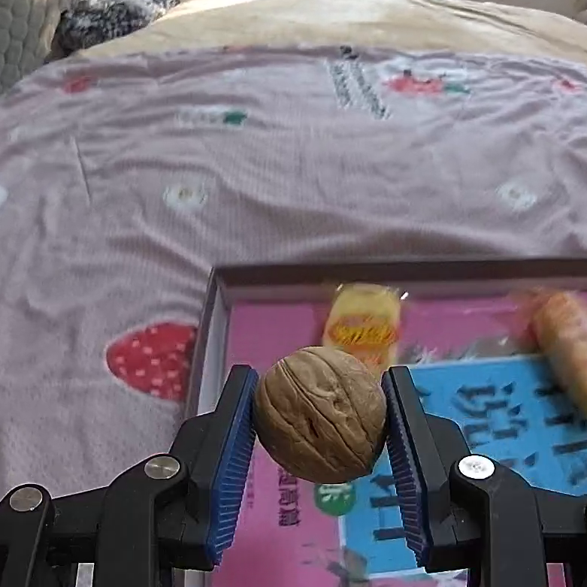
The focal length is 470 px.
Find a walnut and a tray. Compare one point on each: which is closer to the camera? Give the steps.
Walnut: at (321, 406), depth ≈ 9.9 cm
Tray: at (262, 312), depth ≈ 27.7 cm
Depths: 9.9 < 27.7
Closer: walnut
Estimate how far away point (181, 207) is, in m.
0.347
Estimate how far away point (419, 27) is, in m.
0.884
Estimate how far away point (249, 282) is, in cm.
27.5
